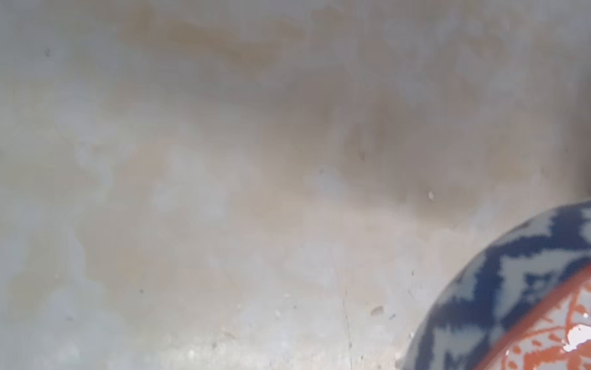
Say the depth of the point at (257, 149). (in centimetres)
17.3cm
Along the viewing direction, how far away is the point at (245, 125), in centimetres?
17.1cm
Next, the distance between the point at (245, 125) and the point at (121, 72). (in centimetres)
4.4cm
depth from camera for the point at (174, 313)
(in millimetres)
182mm
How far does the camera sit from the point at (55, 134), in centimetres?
16.3cm
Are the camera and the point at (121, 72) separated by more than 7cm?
Yes
